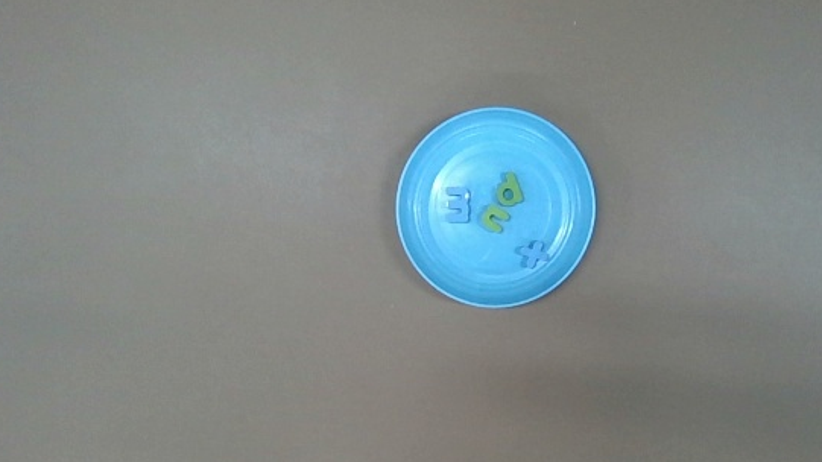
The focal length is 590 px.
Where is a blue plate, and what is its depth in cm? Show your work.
Pixel: (496, 198)
Opposite edges: (496, 108), (496, 307)
Size in pixels = 307 - 108 = 199 px
Actual size ≈ 19.9 cm
Distance from the camera = focal length · actual size / size in pixels = 590 · 19.9 / 199 = 59.0 cm
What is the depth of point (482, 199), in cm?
60.6
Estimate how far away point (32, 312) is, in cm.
64.2
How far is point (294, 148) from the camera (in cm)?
61.1
